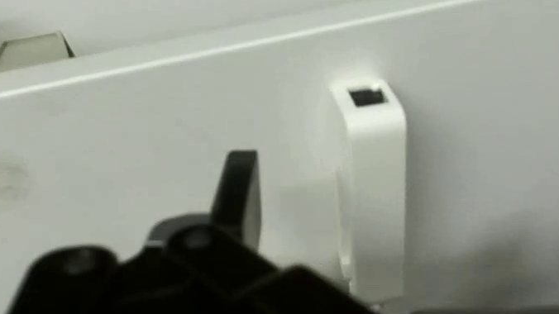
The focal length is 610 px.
**Question:** Check whether point x=484, y=302 lies at a greater depth than point x=531, y=70. Write 1 for yes and 0 for no.
**Answer:** 1

**Question:** Check whether point x=326, y=141 lies at a greater depth than point x=85, y=305. Write 1 for yes and 0 for no.
**Answer:** 1

**Question:** Check whether point x=430, y=216 lies at a greater depth than the top shelf at x=136, y=110. Write 1 for yes and 0 for no.
**Answer:** 1

**Question:** Measure how far point x=430, y=216 and the top shelf at x=136, y=110 are from each other. Measure in m.
**Answer:** 0.112

**Question:** How distant is point x=378, y=96 from point x=312, y=111? Measure in m.
**Answer:** 0.022

**Question:** How far is point x=326, y=141 from point x=85, y=305? Measure in m.
**Answer:** 0.115

